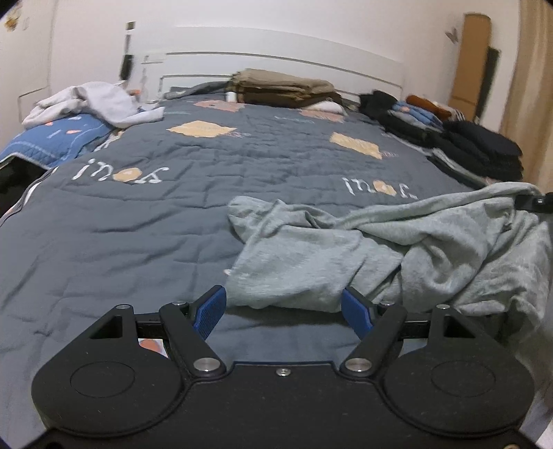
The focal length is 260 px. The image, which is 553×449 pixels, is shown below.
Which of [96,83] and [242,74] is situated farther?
[242,74]

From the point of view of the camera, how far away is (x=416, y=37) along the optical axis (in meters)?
1.434

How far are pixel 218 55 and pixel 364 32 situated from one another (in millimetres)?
1056

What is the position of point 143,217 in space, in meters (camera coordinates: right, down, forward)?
(-0.202, -0.014, 0.333)

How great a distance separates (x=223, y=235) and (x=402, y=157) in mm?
794

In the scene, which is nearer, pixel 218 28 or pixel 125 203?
pixel 125 203

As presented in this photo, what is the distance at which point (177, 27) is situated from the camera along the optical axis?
123.5 centimetres

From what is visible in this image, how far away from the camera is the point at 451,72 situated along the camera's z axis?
1.597 m

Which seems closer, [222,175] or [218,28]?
[222,175]

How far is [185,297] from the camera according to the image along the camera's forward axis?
238 millimetres

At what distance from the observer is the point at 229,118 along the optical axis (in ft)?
3.108

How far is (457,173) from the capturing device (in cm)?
77.2

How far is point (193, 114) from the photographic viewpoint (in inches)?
37.61

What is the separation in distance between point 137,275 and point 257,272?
0.139 metres

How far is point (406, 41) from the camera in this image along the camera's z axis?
1.458 metres

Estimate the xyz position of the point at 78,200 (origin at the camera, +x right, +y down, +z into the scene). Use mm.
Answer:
(-350, -46, 337)

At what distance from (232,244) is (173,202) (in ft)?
0.452
